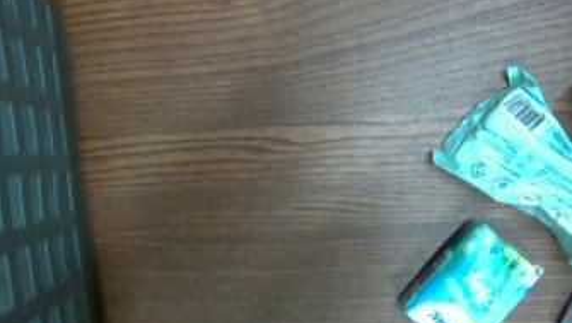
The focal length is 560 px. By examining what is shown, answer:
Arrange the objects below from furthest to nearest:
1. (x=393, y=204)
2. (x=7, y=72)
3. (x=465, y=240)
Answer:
(x=393, y=204) > (x=465, y=240) > (x=7, y=72)

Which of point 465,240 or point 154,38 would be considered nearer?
point 465,240

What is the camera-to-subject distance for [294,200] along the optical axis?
0.377m

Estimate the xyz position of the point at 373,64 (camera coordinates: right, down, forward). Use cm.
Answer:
(5.7, -6.4, 37.0)

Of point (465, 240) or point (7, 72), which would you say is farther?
point (465, 240)

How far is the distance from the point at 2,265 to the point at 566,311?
33.8 cm

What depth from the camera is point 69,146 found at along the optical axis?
0.361 meters

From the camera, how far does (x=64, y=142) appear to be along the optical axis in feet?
1.154

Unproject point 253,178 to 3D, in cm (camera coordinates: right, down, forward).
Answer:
(-2.2, 1.2, 37.9)

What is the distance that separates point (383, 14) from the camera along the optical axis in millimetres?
369

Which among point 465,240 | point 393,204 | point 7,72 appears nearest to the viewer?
point 7,72

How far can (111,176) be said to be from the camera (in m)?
0.388

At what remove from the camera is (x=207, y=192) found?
38.2cm

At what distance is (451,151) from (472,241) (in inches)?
2.29

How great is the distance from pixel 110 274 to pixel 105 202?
0.052 metres

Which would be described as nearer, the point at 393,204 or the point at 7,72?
the point at 7,72

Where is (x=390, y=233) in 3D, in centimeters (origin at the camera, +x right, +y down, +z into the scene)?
(7.0, 4.8, 37.1)

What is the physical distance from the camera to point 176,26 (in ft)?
1.254

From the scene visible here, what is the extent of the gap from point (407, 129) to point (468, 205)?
6.5 centimetres

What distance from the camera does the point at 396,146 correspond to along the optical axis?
0.370 meters

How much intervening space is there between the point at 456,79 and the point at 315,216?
0.129 meters

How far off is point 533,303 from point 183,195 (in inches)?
9.66

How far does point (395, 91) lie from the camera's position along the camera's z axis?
0.369 meters
